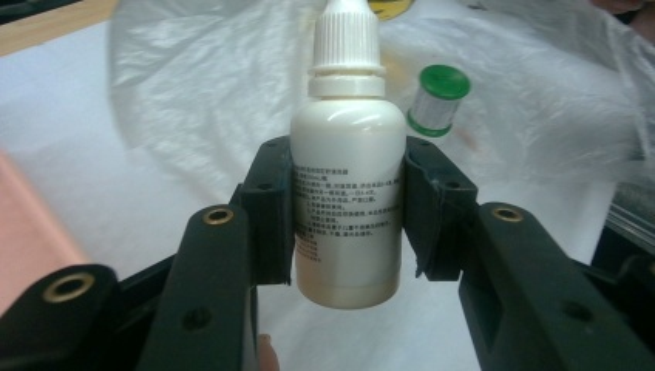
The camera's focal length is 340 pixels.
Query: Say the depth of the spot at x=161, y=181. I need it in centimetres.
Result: 23.9 centimetres
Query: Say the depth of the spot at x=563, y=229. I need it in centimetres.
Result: 24.5 centimetres
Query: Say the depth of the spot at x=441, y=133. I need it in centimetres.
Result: 27.8 centimetres
